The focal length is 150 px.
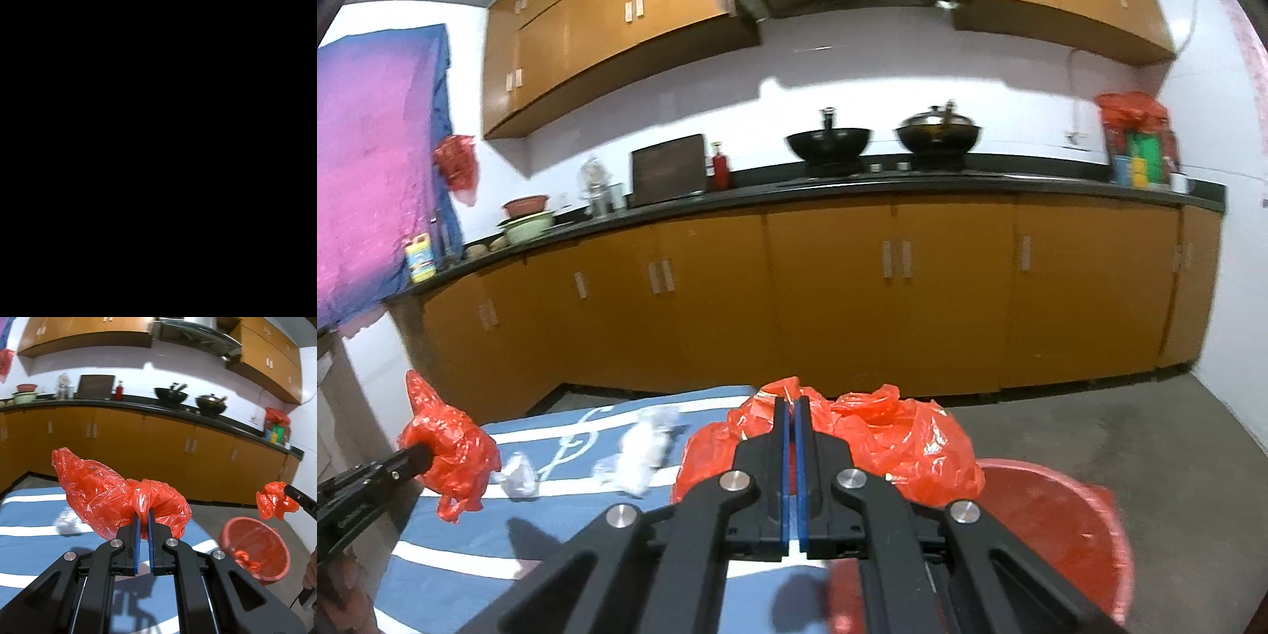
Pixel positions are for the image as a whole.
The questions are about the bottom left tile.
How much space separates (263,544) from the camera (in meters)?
0.43

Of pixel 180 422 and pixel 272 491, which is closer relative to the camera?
pixel 272 491

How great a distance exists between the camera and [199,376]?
1372 mm

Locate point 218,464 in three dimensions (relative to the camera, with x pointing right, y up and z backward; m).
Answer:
(0.521, 0.088, -1.223)

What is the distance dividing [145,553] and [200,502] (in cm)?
125.2

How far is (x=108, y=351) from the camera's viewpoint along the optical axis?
118.5cm

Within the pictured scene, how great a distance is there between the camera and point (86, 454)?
1.11 meters

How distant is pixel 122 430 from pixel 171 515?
1033mm

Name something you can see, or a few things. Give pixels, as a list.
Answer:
- table (23, 548)

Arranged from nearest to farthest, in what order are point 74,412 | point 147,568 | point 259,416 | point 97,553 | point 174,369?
1. point 97,553
2. point 147,568
3. point 74,412
4. point 174,369
5. point 259,416

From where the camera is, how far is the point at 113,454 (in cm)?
113.3

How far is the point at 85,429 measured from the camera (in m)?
1.03

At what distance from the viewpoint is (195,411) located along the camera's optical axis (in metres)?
1.20

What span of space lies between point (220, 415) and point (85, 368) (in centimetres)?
166.7

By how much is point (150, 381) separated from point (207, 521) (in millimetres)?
1485

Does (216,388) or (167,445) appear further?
(216,388)

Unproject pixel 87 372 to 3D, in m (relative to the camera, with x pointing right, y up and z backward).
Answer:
(-0.769, 1.171, -1.266)

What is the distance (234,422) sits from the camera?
159.0 cm
